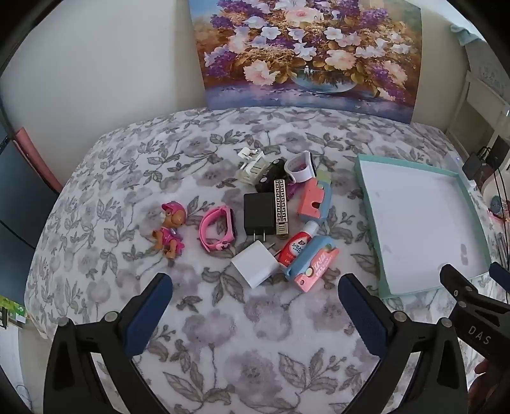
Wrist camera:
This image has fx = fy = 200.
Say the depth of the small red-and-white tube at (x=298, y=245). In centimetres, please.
23.2 centimetres.
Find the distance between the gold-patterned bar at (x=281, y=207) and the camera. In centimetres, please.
25.7 centimetres.
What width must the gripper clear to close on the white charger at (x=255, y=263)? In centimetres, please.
4.3 centimetres.
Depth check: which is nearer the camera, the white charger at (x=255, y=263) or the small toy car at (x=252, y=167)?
The white charger.
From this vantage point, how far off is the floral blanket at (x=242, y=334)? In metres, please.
0.199 metres.
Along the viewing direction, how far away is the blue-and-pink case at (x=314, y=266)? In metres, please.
0.209 metres.
